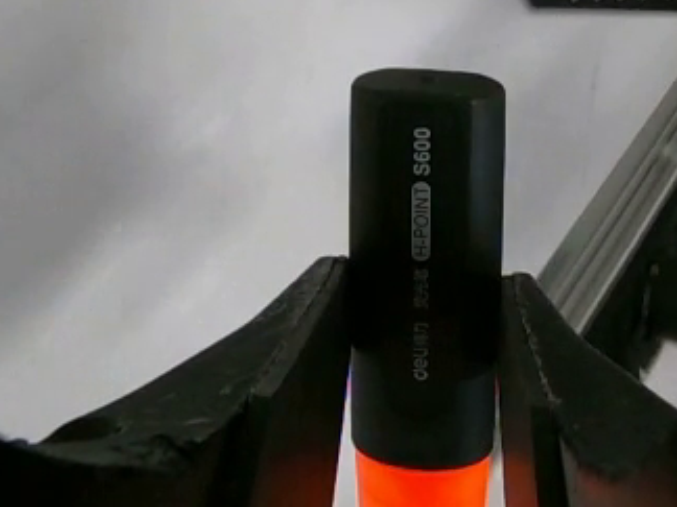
Depth to the spot at pixel x=400, y=424, please.
around 0.144m
Is the spot at pixel x=504, y=295 more than 0.3m from where the picture was taken? (yes/no)
no
Which is farther out, the spot at pixel x=441, y=405 or the spot at pixel x=105, y=372?
the spot at pixel x=105, y=372
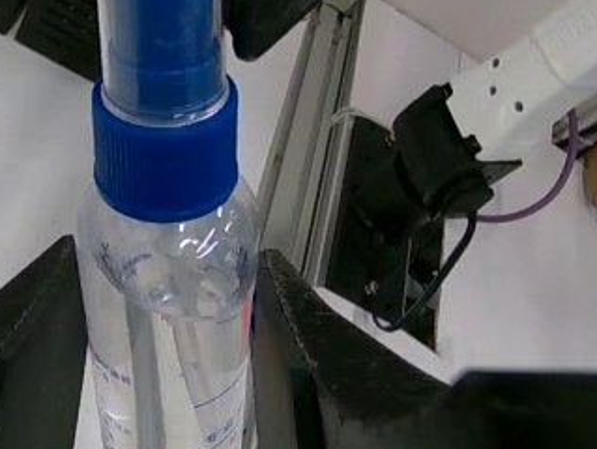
Depth to the spot at pixel x=478, y=148, please.
around 0.535m
Is the spot at pixel x=319, y=401 more than 0.05m from where the picture was taken? (yes/no)
yes
Which is farther out, the spot at pixel x=418, y=126 or the spot at pixel x=549, y=45?
the spot at pixel x=418, y=126
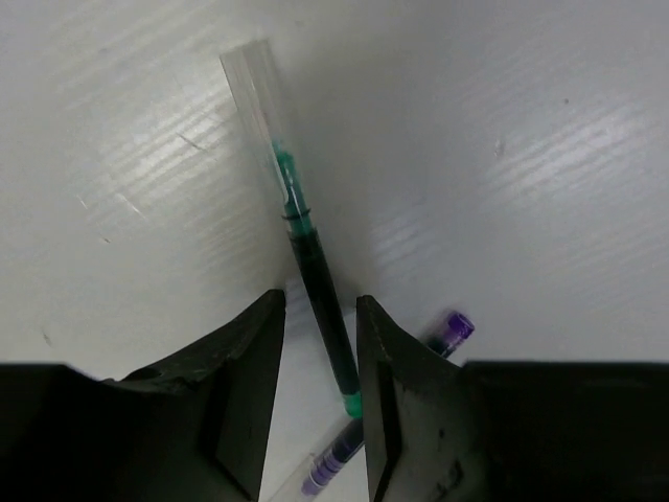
Depth to the spot at pixel x=24, y=261, please.
around 0.139m
Is the spot at pixel x=286, y=169 more than 0.24m from where the picture was taken? (yes/no)
no
Which is farther out, the spot at pixel x=212, y=378 or the spot at pixel x=384, y=233?
the spot at pixel x=384, y=233
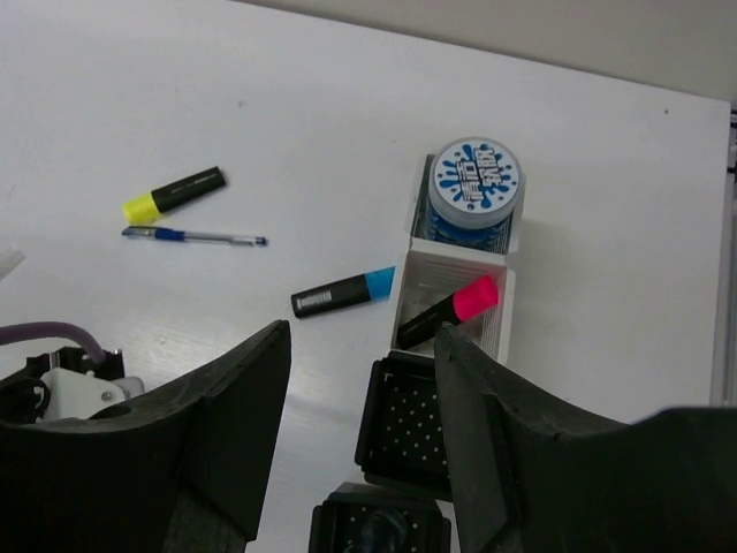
Depth to the spot at pixel x=270, y=232, please.
around 0.460m
Is the spot at pixel x=59, y=54 more than 1.3m from where the picture was taken? (yes/no)
no
